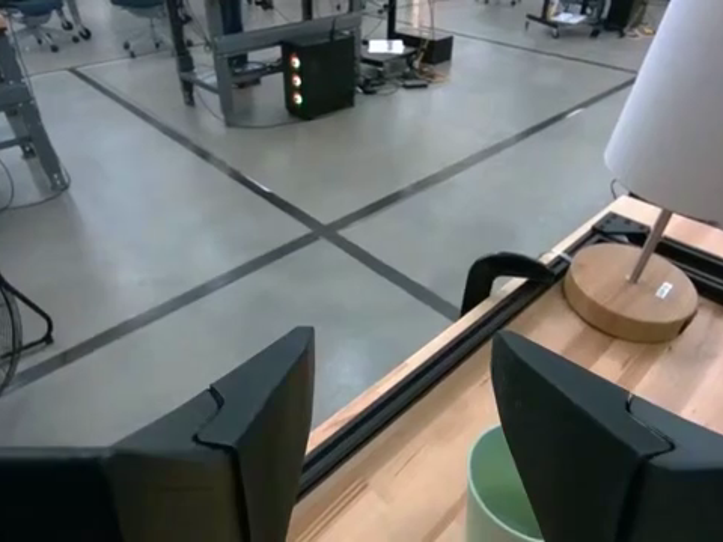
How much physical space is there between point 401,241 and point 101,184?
1.694m

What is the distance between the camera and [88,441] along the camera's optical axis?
141.0 cm

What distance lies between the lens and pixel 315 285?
1.979m

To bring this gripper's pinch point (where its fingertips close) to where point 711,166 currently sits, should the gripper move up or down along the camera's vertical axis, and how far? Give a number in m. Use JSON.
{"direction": "up", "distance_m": 0.109}

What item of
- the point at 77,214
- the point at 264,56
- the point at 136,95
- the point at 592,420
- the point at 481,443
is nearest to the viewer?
the point at 592,420

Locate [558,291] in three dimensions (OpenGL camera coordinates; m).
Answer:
(0.247, -0.026, -0.611)

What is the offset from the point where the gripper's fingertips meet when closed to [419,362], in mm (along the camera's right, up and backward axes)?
(51, -76, -405)

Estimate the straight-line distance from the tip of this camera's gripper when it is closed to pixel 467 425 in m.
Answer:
0.380

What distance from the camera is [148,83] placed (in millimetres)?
3978

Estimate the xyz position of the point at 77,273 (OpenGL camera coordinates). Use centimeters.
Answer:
(-119.1, -1.0, -203.2)

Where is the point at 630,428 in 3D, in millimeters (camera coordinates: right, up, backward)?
(35, -21, -63)

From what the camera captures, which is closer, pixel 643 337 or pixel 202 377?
pixel 643 337

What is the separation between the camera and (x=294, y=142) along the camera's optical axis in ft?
10.089

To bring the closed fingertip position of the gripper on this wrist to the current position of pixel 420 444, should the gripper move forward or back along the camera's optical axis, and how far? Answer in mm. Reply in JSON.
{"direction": "forward", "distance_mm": 331}

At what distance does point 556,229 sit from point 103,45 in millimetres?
4822

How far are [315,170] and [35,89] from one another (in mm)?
2713

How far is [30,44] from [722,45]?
19.980 ft

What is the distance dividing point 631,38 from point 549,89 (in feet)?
6.882

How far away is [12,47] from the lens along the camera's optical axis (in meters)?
2.217

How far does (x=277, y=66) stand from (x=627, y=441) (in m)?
3.554

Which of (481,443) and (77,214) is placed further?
(77,214)

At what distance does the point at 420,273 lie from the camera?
202.9 centimetres

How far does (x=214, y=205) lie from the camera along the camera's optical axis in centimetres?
247.4

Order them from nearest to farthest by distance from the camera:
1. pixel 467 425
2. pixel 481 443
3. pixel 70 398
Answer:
pixel 481 443 < pixel 467 425 < pixel 70 398

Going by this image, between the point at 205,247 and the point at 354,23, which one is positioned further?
the point at 354,23

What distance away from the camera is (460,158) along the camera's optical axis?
2890 millimetres

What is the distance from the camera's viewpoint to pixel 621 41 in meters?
5.068
